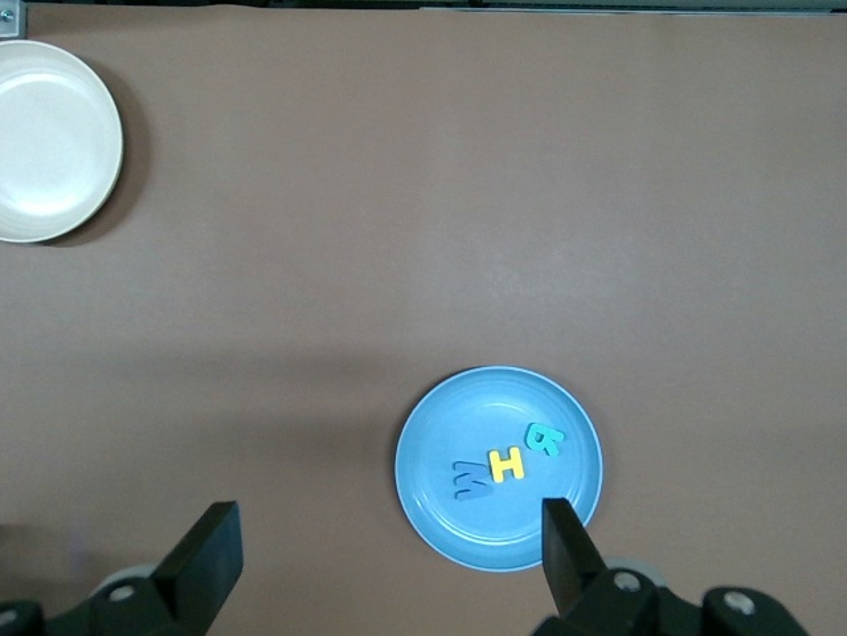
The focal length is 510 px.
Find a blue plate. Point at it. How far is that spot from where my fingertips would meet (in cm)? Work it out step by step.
Where the fingertips would meet: at (392, 507), depth ≈ 16.4 cm
Blue plate: at (498, 440), depth ≈ 50.7 cm
Ahead = object depth - fingertip depth = 50.7 - 16.4 = 34.3 cm
Right of the fingertips ≈ 8.2 cm
Down from the fingertips ≈ 5.9 cm
Total distance = √(ahead² + right² + down²) = √(34.3² + 8.2² + 5.9²) = 35.8 cm
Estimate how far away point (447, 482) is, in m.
0.507
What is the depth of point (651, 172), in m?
0.507
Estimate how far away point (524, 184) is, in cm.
51.1
